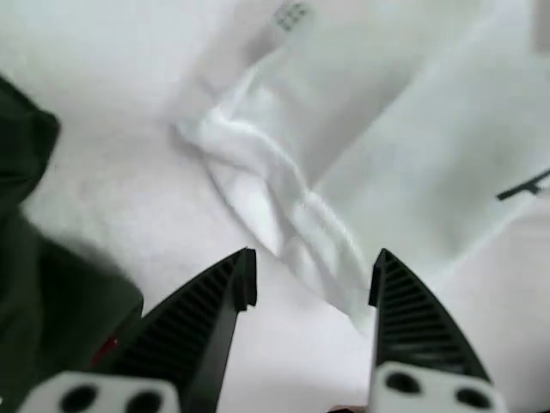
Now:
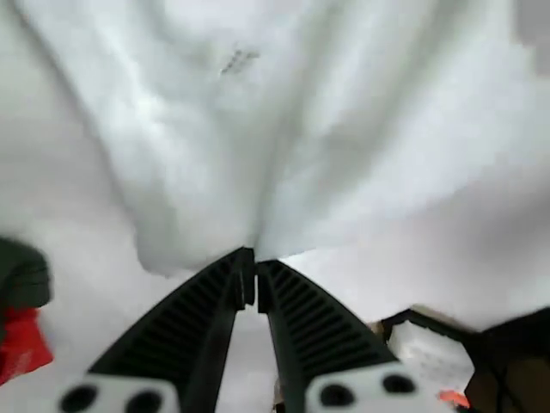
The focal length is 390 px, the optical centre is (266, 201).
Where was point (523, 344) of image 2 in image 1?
out of view
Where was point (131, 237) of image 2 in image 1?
hidden
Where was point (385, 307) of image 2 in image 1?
hidden
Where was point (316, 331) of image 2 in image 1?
on the gripper
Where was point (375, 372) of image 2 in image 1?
on the gripper
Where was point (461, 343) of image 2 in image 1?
out of view
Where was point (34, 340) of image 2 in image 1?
hidden
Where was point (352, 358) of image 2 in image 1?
on the gripper
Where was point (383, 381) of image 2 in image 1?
on the gripper
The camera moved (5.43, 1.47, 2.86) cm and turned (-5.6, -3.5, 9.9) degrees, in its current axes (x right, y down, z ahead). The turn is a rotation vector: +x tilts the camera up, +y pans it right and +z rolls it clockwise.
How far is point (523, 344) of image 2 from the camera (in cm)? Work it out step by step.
Same point in image 1: out of view, so can't triangulate
Depth by eye ≈ 24.1 cm
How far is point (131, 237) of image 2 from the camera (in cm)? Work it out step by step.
Same point in image 1: hidden, so can't triangulate
Depth by eye ≈ 17.3 cm
